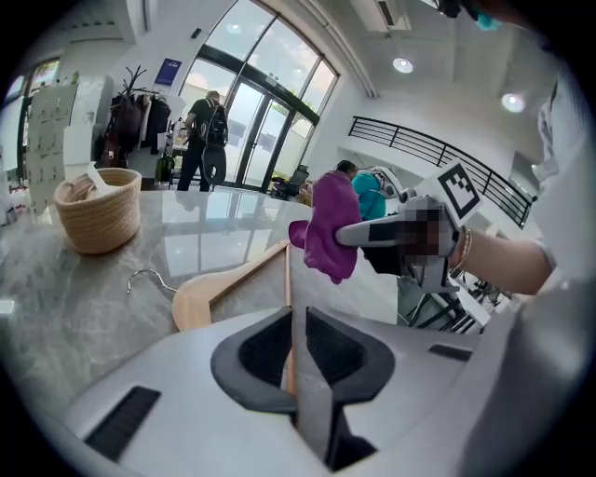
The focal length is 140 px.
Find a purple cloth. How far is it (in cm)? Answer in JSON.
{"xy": [336, 209], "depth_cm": 17.6}
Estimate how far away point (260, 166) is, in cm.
341.4
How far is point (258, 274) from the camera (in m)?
0.24
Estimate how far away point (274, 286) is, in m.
0.23
